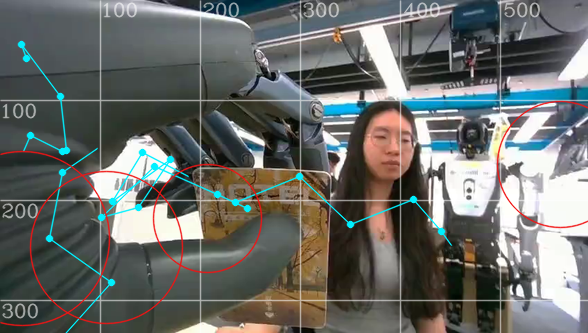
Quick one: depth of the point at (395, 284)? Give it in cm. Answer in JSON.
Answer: {"estimate_cm": 73.4}
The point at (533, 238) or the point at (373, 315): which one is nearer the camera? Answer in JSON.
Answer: {"estimate": "point at (373, 315)"}
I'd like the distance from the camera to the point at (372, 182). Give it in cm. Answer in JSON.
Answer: {"estimate_cm": 81.8}
